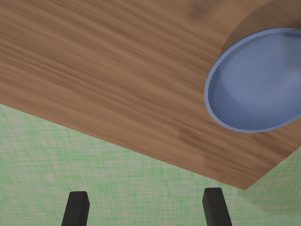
Give me the range from the camera to the spot at (294, 66). I need it in centimeters. 21.3
So how far away from us is the bowl at (257, 81) in this picture, in centimeters? 22.6
Can you tell how far the spot at (127, 124) is from the camera, in centimeters? 26.3
In three-dimensional space, how far apart are the bowl at (257, 81) and the spot at (174, 33), in centimeters? 8.7
What distance separates the spot at (253, 141) from the camera, in centimeters? 27.7
What's the depth to the spot at (111, 65), in centimeters? 22.1
Depth-wise, which is further back, the spot at (41, 206) or the spot at (272, 45)? spot at (41, 206)
how far between the spot at (41, 206) and the spot at (272, 45)
I need it in centimeters. 35.4
